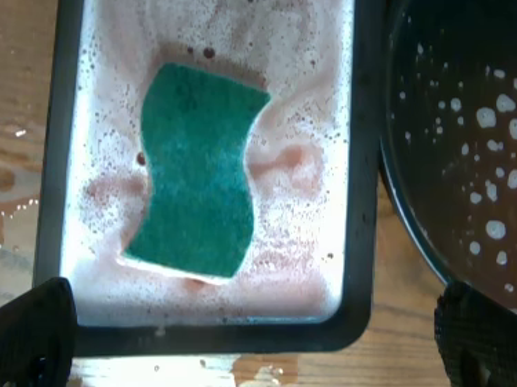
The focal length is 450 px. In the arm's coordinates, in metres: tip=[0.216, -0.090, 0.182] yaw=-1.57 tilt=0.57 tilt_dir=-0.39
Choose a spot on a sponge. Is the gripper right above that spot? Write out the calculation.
Sponge: pixel (199, 172)
Going straight down, the gripper lands at: (186, 220)
Gap right in the image ≈ 0.007 m
Gap up in the image ≈ 0.028 m
Image right, in the arm's axes = (cos(yaw), sin(yaw)) = (cos(-1.57), sin(-1.57)) = (0.001, -1.000)
Image up, in the arm's axes = (-sin(yaw), cos(yaw)) = (1.000, 0.001)
Move = gap right × image right + gap up × image up = 0.007 × (0.001, -1.000) + 0.028 × (1.000, 0.001) = (0.028, -0.007) m
New position = tip + move = (0.216, -0.090) + (0.028, -0.007) = (0.244, -0.097) m
Length of the move = √(0.028² + (-0.007)²) = 0.029 m
Lined up (within 0.02 m)? 0.029 ≥ 0.02, so no
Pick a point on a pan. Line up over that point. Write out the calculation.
Pan: pixel (366, 145)
Going straight down, the gripper lands at: (186, 220)
Gap right in the image ≈ 0.118 m
Gap up in the image ≈ 0.048 m
Image right, in the arm's axes = (cos(yaw), sin(yaw)) = (cos(-1.57), sin(-1.57)) = (0.001, -1.000)
Image up, in the arm's axes = (-sin(yaw), cos(yaw)) = (1.000, 0.001)
Move = gap right × image right + gap up × image up = 0.118 × (0.001, -1.000) + 0.048 × (1.000, 0.001) = (0.048, -0.118) m
New position = tip + move = (0.216, -0.090) + (0.048, -0.118) = (0.264, -0.208) m
Length of the move = √(0.048² + (-0.118)²) = 0.127 m
Lined up before moving (within 0.02 m)? 0.127 ≥ 0.02, so no
